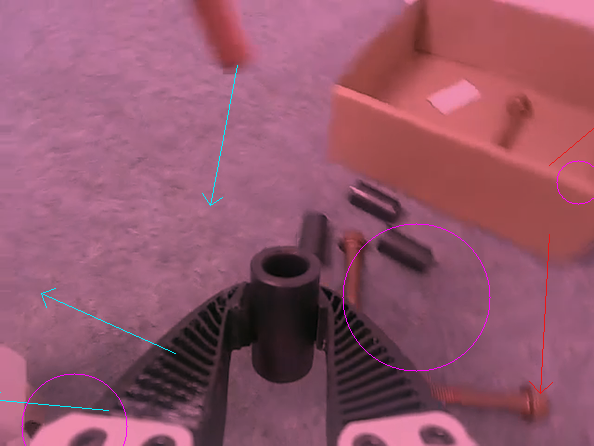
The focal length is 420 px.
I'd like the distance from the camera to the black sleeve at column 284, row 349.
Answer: About 0.122 metres
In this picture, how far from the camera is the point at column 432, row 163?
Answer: About 0.284 metres
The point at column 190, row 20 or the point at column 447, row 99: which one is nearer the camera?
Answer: The point at column 447, row 99
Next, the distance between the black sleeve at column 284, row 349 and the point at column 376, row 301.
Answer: About 0.157 metres
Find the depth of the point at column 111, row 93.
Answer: About 0.382 metres
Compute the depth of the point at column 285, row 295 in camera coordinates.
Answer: About 0.111 metres
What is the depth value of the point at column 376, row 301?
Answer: About 0.270 metres
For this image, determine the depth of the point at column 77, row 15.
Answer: About 0.460 metres
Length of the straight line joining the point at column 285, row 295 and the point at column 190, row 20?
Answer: About 0.435 metres
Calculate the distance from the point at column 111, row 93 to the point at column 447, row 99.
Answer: About 0.305 metres
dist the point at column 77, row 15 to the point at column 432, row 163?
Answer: About 0.424 metres
